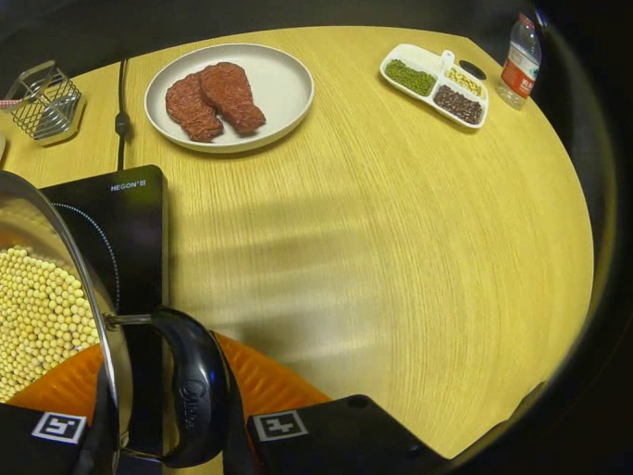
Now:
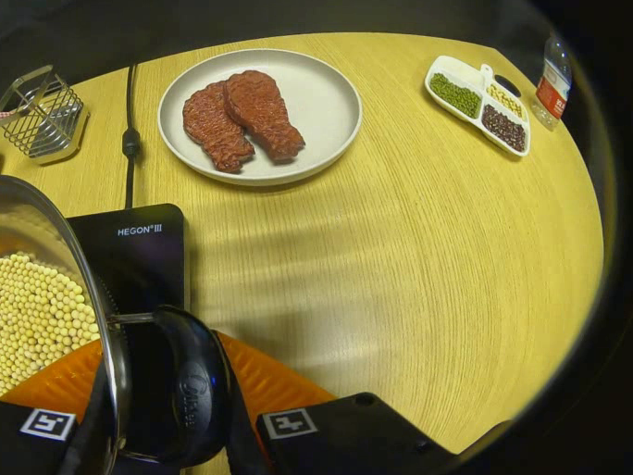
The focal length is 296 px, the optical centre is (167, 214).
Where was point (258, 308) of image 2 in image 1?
[226, 248]
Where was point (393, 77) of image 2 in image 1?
[353, 64]
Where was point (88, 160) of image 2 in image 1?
[85, 140]
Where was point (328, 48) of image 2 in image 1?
[295, 41]
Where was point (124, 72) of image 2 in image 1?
[116, 66]
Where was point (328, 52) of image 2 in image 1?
[296, 44]
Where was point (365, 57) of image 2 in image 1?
[328, 48]
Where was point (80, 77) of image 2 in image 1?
[79, 70]
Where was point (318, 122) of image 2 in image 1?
[278, 102]
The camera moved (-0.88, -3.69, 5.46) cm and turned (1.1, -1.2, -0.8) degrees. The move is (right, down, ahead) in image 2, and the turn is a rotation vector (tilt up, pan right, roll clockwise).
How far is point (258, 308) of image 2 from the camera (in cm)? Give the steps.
In image 1: (226, 248)
Lens distortion: too large to triangulate
Depth ≈ 19.4 cm
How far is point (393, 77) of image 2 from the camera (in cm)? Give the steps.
In image 1: (353, 64)
Lens distortion: too large to triangulate
Depth ≈ 24.9 cm
